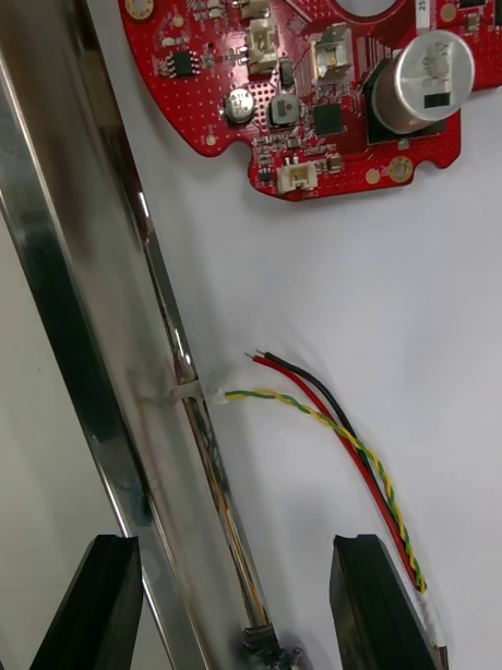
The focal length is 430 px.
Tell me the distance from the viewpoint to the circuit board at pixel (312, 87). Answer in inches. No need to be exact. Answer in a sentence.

In camera coordinates, the circuit board at pixel (312, 87) has a depth of 4 in.

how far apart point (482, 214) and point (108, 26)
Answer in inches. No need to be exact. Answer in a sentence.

In the real scene, point (482, 214) and point (108, 26) are separated by 4 in, point to point.

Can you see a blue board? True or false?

false

